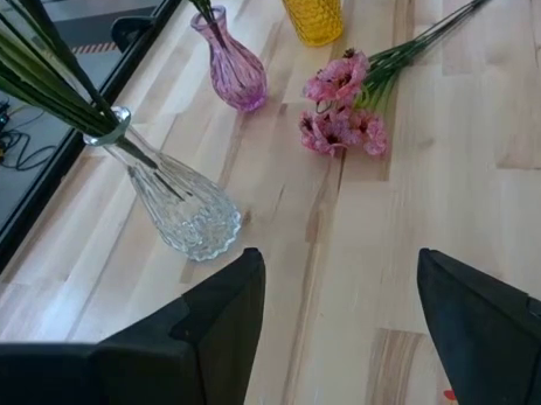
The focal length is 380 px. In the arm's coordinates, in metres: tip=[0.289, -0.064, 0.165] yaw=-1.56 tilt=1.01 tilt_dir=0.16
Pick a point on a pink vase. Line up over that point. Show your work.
Pink vase: pixel (238, 76)
Spot straight below the gripper: (387, 384)
Offset right in the image ~ -0.117 m
Offset up in the image ~ 0.298 m
Image right, in the arm's axes = (cos(yaw), sin(yaw)) = (cos(-1.56), sin(-1.56)) = (0.011, -1.000)
Image up, in the arm's axes = (-sin(yaw), cos(yaw)) = (1.000, 0.011)
Move = offset right * image right + offset up * image up = -0.117 * (0.011, -1.000) + 0.298 * (1.000, 0.011) = (0.297, 0.120) m
Target = tip + move = (0.289, -0.064) + (0.297, 0.120) = (0.586, 0.056) m
Distance to move = sqrt(0.297**2 + 0.120**2) = 0.320 m
Lined up to begin with (within 0.02 m)? 0.320 >= 0.02, so no
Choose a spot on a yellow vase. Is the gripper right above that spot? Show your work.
Yellow vase: pixel (313, 33)
Spot straight below the gripper: (387, 384)
Offset right in the image ~ -0.039 m
Offset up in the image ~ 0.394 m
Image right, in the arm's axes = (cos(yaw), sin(yaw)) = (cos(-1.56), sin(-1.56)) = (0.011, -1.000)
Image up, in the arm's axes = (-sin(yaw), cos(yaw)) = (1.000, 0.011)
Move = offset right * image right + offset up * image up = -0.039 * (0.011, -1.000) + 0.394 * (1.000, 0.011) = (0.394, 0.043) m
Target = tip + move = (0.289, -0.064) + (0.394, 0.043) = (0.683, -0.021) m
Distance to move = sqrt(0.394**2 + 0.043**2) = 0.396 m
Lined up (within 0.02 m)? 0.396 >= 0.02, so no
